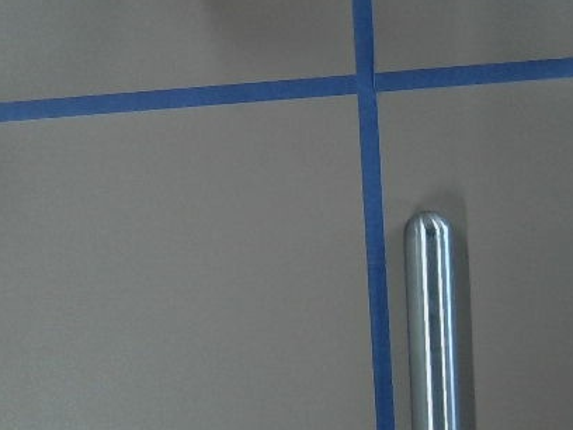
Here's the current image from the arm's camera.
camera to point 479,371 distance pls
I need it in centimeters. -> roughly 34.8 cm
How far is point 523,176 from where the picture was taken in centimeters? -> roughly 34.4 cm
How far is point 142,415 from where the picture was taken in centimeters? -> roughly 35.2 cm
What's the length of the vector from point 523,176 to point 479,371 in centimeters? -> roughly 10.5 cm
Can you estimate how far point 514,285 is from point 495,356 in centimeters? -> roughly 3.9 cm
Tell me the distance from the camera to point 514,285. I need it in centimeters. -> roughly 34.6 cm
Please compute the straight-line distance between point 179,260 and point 209,298. I need it in centimeters. -> roughly 2.6 cm
